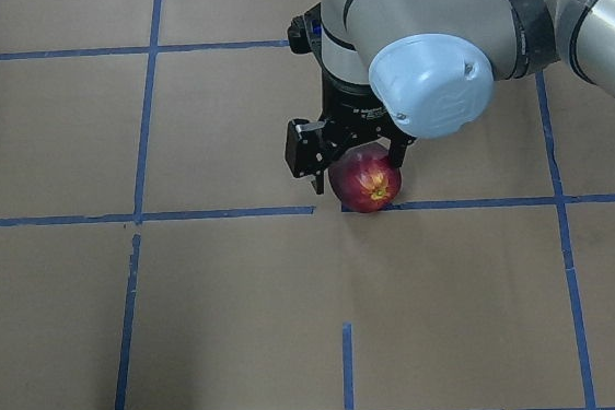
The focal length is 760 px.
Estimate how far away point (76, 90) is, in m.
0.98
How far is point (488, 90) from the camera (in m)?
0.52
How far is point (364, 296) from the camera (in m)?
0.84
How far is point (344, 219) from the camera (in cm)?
87.6
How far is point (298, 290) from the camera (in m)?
0.84
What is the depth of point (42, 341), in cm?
83.6
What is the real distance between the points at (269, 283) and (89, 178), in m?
0.26
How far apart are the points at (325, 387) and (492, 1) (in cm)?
44.3
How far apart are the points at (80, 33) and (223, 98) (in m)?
0.23
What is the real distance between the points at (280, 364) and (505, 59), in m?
0.42
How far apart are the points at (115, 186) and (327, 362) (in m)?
0.33
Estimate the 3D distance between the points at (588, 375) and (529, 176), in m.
0.24
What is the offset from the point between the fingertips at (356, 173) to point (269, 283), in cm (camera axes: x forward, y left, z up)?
3.0, 9.6, -12.2
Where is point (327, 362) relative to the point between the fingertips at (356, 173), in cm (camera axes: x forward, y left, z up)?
-1.4, 3.1, -20.2
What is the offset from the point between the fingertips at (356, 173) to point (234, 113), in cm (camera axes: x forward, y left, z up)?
12.1, 14.6, 8.2
